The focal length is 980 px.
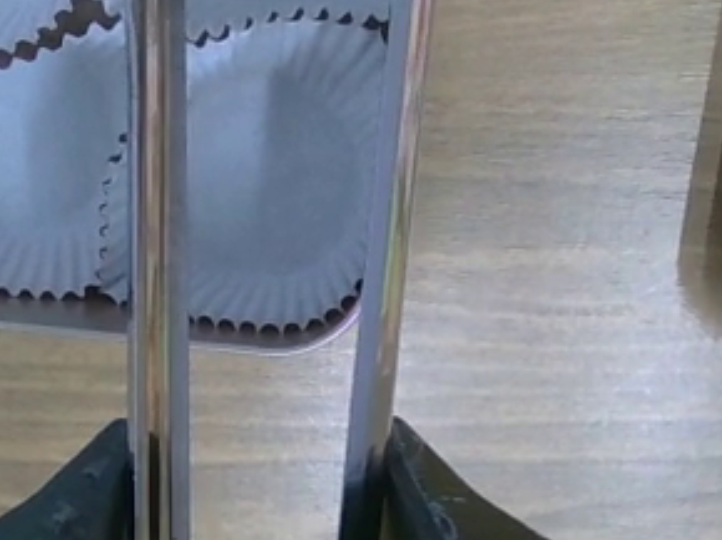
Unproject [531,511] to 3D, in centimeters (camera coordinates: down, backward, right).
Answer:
(6.8, -27.4, 4.7)

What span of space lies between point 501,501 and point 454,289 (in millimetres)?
63

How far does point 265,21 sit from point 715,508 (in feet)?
0.589

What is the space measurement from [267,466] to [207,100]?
0.101 meters

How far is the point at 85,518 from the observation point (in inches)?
3.94

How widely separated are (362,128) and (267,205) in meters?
0.030

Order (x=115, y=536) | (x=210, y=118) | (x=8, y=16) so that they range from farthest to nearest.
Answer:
(x=210, y=118) → (x=8, y=16) → (x=115, y=536)

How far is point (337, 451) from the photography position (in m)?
0.268

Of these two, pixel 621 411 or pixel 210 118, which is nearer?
pixel 210 118

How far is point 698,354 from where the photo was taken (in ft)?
0.869

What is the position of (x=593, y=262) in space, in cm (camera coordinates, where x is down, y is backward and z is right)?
(-0.2, -25.8, 5.9)

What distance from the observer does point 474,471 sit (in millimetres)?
271

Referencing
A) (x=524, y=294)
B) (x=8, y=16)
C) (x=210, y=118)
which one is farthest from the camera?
(x=524, y=294)

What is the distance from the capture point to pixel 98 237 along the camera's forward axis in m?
0.221

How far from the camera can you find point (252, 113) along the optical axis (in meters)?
0.238

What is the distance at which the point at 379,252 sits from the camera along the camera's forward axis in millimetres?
122

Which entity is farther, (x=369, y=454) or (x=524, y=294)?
(x=524, y=294)

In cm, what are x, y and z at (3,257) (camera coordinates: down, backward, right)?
(-0.3, -22.3, -8.4)

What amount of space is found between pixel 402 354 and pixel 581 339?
47 millimetres

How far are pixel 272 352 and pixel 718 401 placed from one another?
13.3cm

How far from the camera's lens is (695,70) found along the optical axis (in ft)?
0.812

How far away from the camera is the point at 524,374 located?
26.4cm

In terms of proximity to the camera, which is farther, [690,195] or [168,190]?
[690,195]
